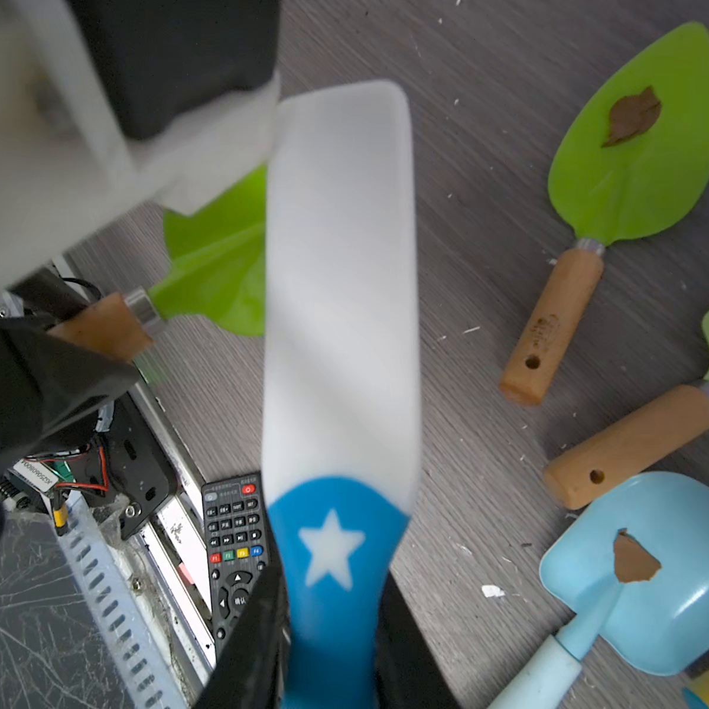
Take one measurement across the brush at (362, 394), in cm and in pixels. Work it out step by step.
Physical size ≈ 3.1 cm
Endpoints: (263, 394), (420, 394)
Size in the image = 420 − 263 = 157 px
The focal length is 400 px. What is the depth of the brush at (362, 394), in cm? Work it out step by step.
Depth = focal length × physical size ÷ size in the image = 400 × 3.1 ÷ 157 = 7.9 cm
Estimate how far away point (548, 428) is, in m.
0.22
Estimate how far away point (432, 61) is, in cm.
25.8
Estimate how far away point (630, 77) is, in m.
0.21
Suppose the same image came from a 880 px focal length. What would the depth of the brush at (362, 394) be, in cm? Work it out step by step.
Depth = focal length × physical size ÷ size in the image = 880 × 3.1 ÷ 157 = 17.4 cm
